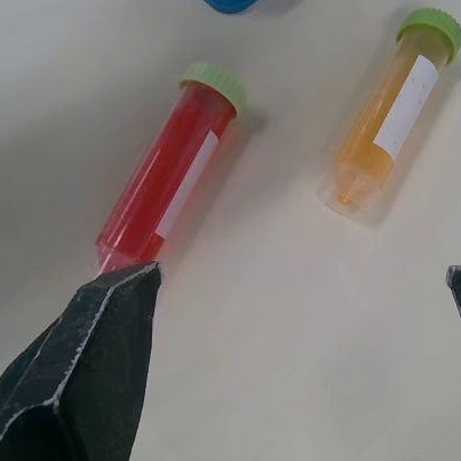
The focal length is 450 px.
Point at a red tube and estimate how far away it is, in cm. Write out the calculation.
Location: (165, 183)
Endpoints: (143, 161), (194, 188)
Size in the image = √((194 − 143)² + (188 − 161)²) = 58 px
Actual size ≈ 2.8 cm
Distance from the camera = focal length × actual size / size in the image = 450 × 2.8 / 58 = 21.7 cm
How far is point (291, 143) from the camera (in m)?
0.255
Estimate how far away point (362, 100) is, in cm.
26.8
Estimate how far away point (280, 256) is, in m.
0.238
